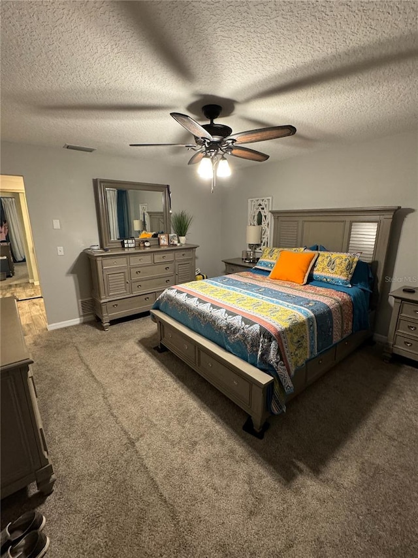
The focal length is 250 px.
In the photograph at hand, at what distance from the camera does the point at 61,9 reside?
110 cm

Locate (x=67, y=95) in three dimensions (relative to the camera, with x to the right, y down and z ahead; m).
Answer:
(-1.08, -1.40, 1.88)

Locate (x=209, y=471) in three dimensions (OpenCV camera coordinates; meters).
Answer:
(0.00, 1.19, 1.52)

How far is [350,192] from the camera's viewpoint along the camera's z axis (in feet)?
10.4

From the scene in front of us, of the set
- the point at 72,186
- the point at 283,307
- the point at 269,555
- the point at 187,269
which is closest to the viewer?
the point at 269,555

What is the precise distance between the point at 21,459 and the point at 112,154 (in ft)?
11.8

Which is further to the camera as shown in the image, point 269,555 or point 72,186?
point 72,186

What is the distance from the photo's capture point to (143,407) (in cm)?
205

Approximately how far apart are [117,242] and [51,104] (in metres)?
2.00

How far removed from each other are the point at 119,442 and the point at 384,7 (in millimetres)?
2826

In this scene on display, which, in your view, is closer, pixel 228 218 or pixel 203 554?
pixel 203 554

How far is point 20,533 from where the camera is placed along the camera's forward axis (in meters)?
1.20

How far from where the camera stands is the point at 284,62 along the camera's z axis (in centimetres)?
150

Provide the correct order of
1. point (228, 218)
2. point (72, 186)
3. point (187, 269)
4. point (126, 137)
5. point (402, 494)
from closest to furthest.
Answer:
point (402, 494) < point (126, 137) < point (72, 186) < point (187, 269) < point (228, 218)

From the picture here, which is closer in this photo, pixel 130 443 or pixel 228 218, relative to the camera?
pixel 130 443

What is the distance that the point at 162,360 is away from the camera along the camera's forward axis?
2705 mm

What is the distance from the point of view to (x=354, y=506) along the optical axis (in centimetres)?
133

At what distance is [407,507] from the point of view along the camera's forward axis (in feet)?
4.36

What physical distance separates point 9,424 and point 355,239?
364cm

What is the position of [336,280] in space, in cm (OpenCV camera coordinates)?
(147, 2, 283)

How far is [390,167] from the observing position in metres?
2.82

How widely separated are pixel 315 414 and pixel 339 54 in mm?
2441

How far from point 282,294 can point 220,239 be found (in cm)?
296
